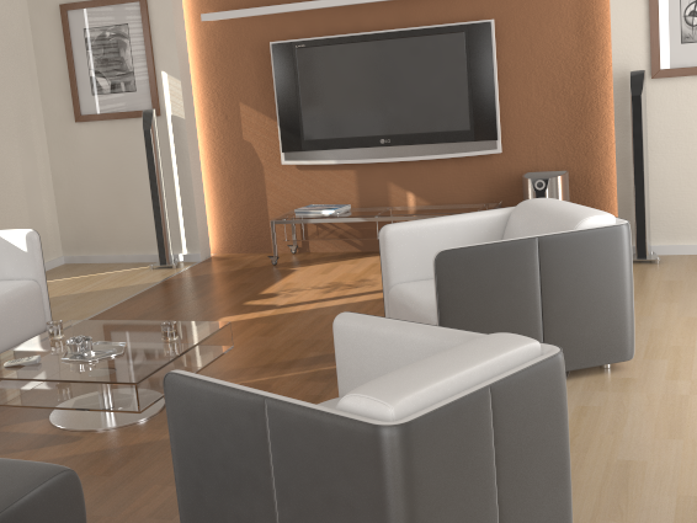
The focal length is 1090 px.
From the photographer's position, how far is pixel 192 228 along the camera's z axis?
8.11 m

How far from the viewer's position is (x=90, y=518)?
12.4 feet

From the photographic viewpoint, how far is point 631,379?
4786 millimetres

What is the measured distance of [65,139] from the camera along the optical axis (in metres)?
8.29

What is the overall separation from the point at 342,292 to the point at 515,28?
2117 millimetres

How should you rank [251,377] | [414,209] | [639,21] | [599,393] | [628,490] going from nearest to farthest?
1. [628,490]
2. [599,393]
3. [251,377]
4. [639,21]
5. [414,209]

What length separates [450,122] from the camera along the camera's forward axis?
7.47 m

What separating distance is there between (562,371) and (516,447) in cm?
27

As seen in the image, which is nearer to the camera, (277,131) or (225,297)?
(225,297)

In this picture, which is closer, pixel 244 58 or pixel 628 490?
pixel 628 490

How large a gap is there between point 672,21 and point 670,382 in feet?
9.41

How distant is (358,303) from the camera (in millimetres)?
6483

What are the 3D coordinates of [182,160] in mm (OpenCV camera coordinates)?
(-1225, -747, 8006)

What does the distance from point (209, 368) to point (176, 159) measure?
295 cm

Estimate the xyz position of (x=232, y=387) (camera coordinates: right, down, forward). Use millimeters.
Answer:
(-320, 345, 2983)

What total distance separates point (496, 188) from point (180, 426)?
474cm

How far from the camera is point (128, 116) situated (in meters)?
8.04

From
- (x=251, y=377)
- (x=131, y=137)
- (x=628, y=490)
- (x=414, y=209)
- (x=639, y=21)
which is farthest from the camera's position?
(x=131, y=137)

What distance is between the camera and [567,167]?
291 inches

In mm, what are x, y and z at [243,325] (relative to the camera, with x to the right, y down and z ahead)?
(-601, 365, 6198)

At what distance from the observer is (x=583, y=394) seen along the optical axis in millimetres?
4648

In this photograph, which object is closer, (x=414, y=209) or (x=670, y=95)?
(x=670, y=95)

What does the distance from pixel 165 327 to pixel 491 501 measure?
7.62 ft
